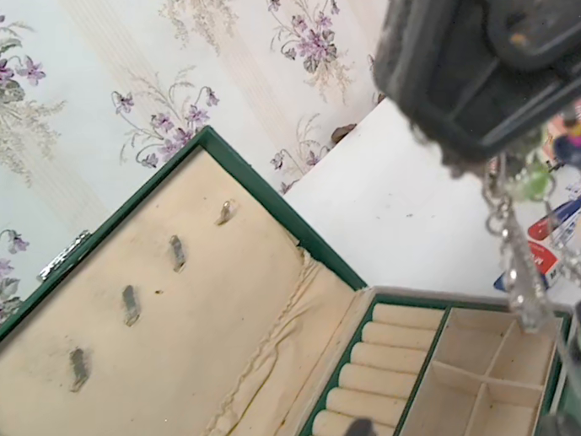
Range to point (x=67, y=9)? Round it.
Approx. 26 inches.
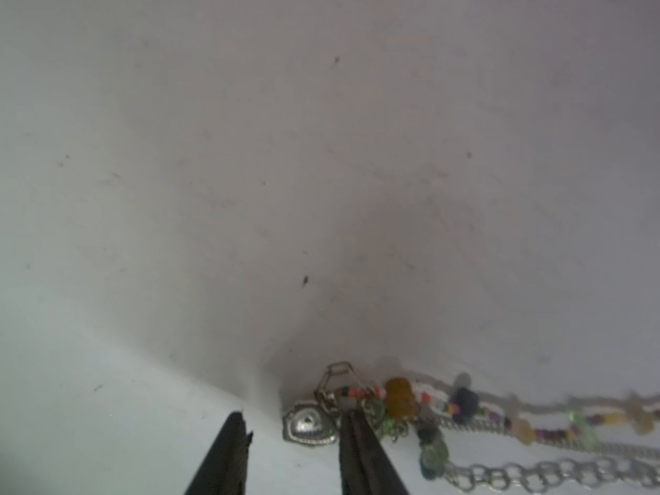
Range to point (x=412, y=220)? Round it.
Approx. 3 inches.
